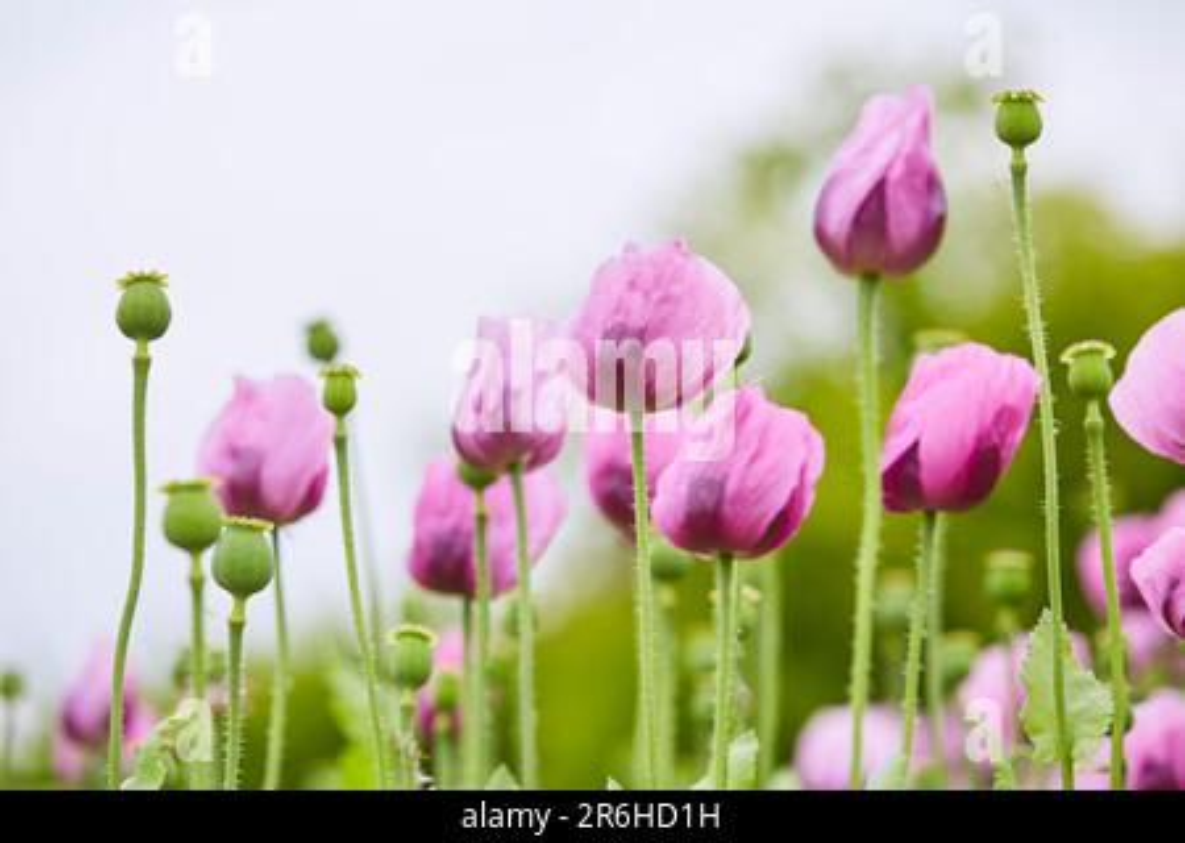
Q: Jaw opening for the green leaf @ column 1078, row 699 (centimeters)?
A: 2.7cm
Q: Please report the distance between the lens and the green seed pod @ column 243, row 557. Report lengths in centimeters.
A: 104.1cm
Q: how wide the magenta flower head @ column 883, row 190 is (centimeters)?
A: 3.9cm
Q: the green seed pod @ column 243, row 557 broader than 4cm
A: no
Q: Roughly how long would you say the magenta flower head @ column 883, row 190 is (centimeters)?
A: 6.1cm
